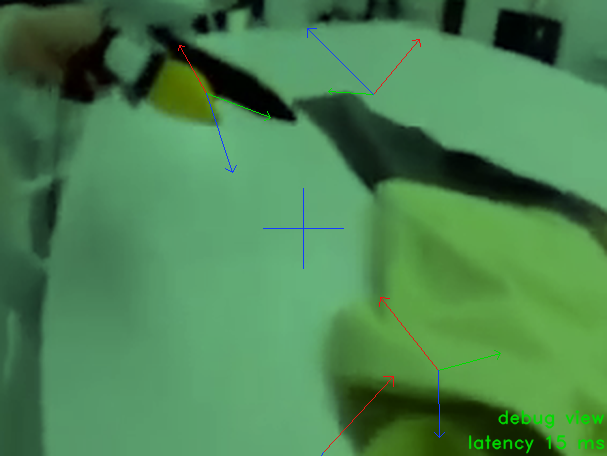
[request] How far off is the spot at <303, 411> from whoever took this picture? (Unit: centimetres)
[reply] I'd estimate 20.1 centimeters.
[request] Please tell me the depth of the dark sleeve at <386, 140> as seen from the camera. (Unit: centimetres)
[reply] It's about 48.9 centimeters away.
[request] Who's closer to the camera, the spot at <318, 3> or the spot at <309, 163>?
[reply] It's the spot at <309, 163>.
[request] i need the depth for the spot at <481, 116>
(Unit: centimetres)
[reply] It's about 60.9 centimeters away.
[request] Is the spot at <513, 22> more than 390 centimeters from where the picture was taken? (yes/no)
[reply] no
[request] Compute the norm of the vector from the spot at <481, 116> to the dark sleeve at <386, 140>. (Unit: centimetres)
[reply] Close to 21.1 centimeters.
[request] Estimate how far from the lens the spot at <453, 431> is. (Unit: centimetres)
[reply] About 15.8 centimeters from the camera.
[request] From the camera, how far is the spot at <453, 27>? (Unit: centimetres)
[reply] 317.5 centimeters from the camera.
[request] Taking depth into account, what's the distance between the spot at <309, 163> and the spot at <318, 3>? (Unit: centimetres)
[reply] 556.3 centimeters
